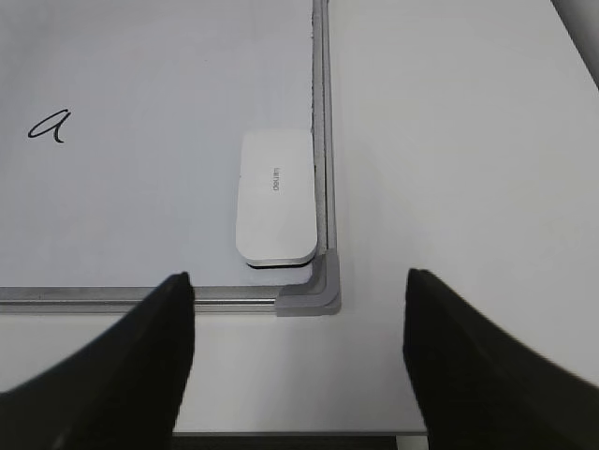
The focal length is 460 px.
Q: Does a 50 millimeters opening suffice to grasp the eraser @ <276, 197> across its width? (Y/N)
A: N.
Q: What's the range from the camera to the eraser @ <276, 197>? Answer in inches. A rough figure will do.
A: 15
